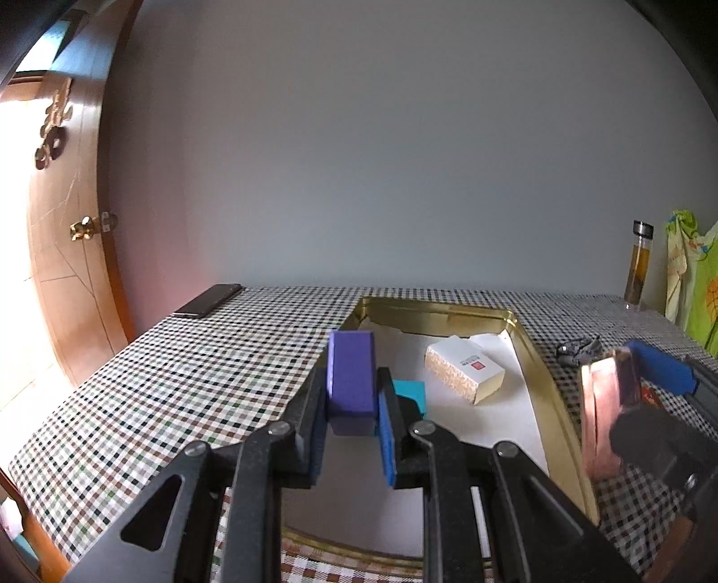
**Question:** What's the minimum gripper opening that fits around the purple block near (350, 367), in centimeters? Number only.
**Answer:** 1.8

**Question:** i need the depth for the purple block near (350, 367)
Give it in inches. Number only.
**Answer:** 4.2

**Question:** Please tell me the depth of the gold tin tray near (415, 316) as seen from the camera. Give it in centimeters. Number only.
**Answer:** 33.7

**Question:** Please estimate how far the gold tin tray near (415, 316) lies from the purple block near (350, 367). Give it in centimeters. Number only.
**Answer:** 24.5

